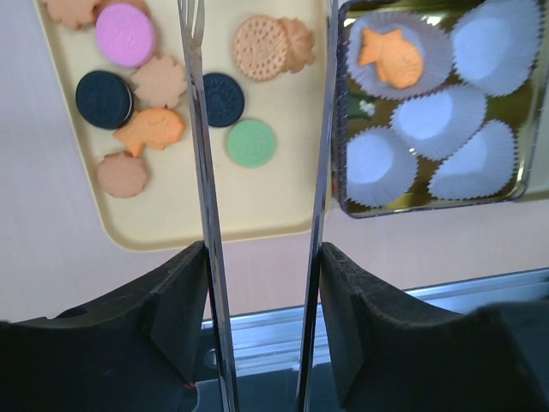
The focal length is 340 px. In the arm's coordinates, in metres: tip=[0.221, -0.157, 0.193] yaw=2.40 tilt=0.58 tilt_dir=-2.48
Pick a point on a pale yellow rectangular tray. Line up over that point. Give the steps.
Pale yellow rectangular tray: pixel (266, 201)
Where the gripper would land: (251, 169)
Error right in the picture ≈ 0.013 m
Error up in the picture ≈ -0.032 m
Picture right, in the arm's axes = (cos(yaw), sin(yaw)) = (cos(2.40), sin(2.40)) = (-0.737, 0.675)
Picture up, in the arm's axes = (-sin(yaw), cos(yaw)) = (-0.675, -0.737)
Move = error right × picture right + error up × picture up = 0.013 × (-0.737, 0.675) + (-0.032) × (-0.675, -0.737) = (0.012, 0.032) m
Target = tip + move = (0.221, -0.157) + (0.012, 0.032) = (0.233, -0.125) m
Length of the move = √(0.012² + 0.032²) = 0.034 m
Lined up to begin with (within 0.02 m)? 0.034 ≥ 0.02, so no
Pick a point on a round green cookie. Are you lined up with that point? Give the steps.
Round green cookie: pixel (252, 142)
Where the gripper would land: (251, 169)
Error right in the picture ≈ 0.002 m
Error up in the picture ≈ 0.026 m
Picture right, in the arm's axes = (cos(yaw), sin(yaw)) = (cos(2.40), sin(2.40)) = (-0.737, 0.675)
Picture up, in the arm's axes = (-sin(yaw), cos(yaw)) = (-0.675, -0.737)
Move = error right × picture right + error up × picture up = 0.002 × (-0.737, 0.675) + 0.026 × (-0.675, -0.737) = (-0.019, -0.018) m
Target = tip + move = (0.221, -0.157) + (-0.019, -0.018) = (0.202, -0.175) m
Length of the move = √((-0.019)² + (-0.018)²) = 0.026 m
Lined up (within 0.02 m)? 0.026 ≥ 0.02, so no
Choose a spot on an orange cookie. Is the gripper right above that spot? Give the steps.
Orange cookie: pixel (262, 45)
Where the gripper would land: (251, 169)
Error right in the picture ≈ 0.012 m
Error up in the picture ≈ 0.104 m
Picture right, in the arm's axes = (cos(yaw), sin(yaw)) = (cos(2.40), sin(2.40)) = (-0.737, 0.675)
Picture up, in the arm's axes = (-sin(yaw), cos(yaw)) = (-0.675, -0.737)
Move = error right × picture right + error up × picture up = 0.012 × (-0.737, 0.675) + 0.104 × (-0.675, -0.737) = (-0.079, -0.069) m
Target = tip + move = (0.221, -0.157) + (-0.079, -0.069) = (0.142, -0.226) m
Length of the move = √((-0.079)² + (-0.069)²) = 0.105 m
Lined up (within 0.02 m)? 0.105 ≥ 0.02, so no
